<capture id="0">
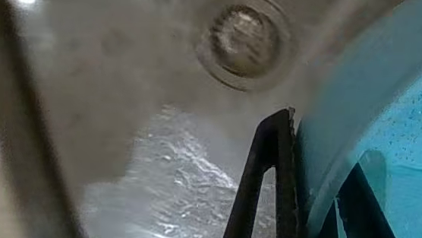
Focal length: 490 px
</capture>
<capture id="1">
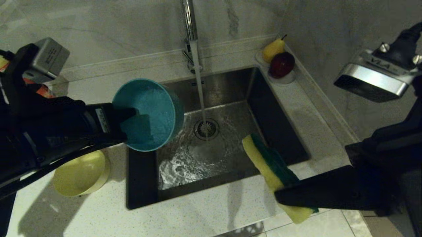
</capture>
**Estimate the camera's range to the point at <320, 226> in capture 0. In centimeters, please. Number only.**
9.3

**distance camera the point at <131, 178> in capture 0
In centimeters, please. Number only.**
52.4

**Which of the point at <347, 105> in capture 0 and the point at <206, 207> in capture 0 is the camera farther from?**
point at <206, 207> in capture 0

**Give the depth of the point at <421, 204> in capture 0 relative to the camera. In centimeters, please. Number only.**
15.7

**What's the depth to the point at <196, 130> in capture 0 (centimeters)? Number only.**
54.8

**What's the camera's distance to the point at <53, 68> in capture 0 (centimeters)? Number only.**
52.9

